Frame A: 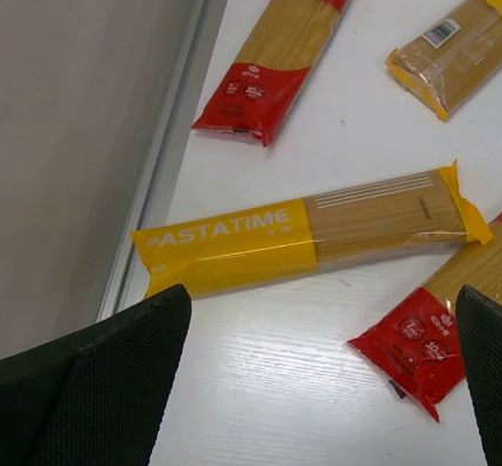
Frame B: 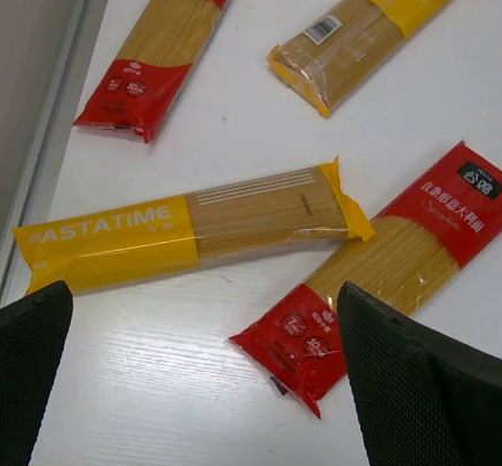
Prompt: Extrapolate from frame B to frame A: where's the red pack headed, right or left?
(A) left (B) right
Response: B

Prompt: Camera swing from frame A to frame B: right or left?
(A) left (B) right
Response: B

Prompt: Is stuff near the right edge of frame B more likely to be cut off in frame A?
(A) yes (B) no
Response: A

